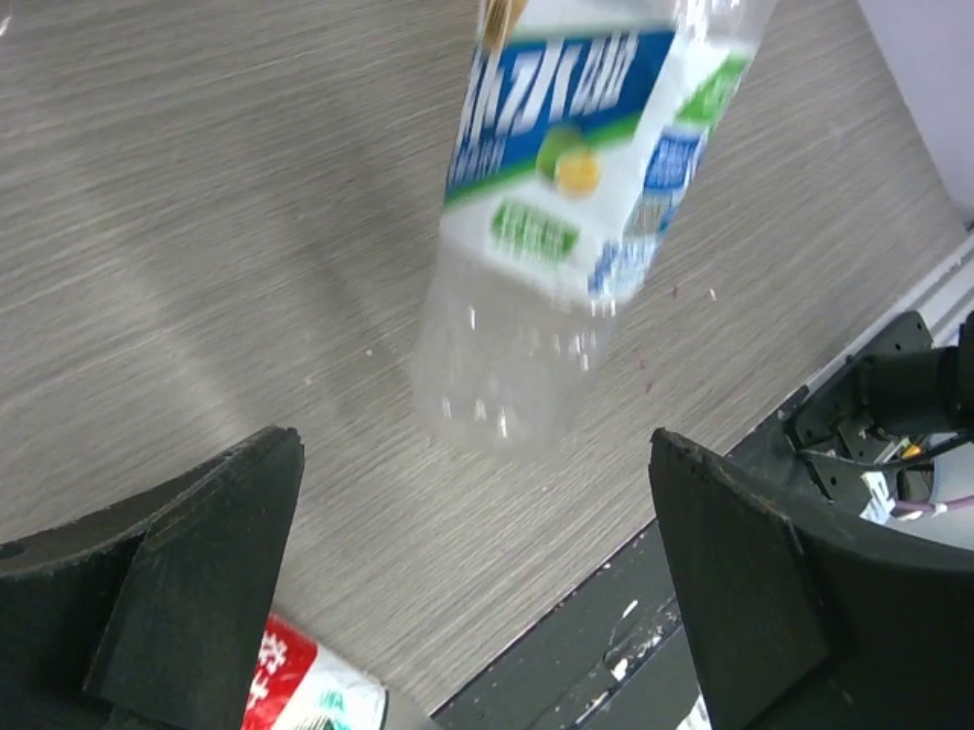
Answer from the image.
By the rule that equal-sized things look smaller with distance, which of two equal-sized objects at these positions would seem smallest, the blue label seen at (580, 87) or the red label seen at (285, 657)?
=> the red label
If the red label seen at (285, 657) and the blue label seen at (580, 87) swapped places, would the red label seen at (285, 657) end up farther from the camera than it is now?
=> no
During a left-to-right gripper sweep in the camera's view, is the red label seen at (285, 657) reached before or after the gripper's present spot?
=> before
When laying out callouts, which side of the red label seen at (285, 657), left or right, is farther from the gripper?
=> left
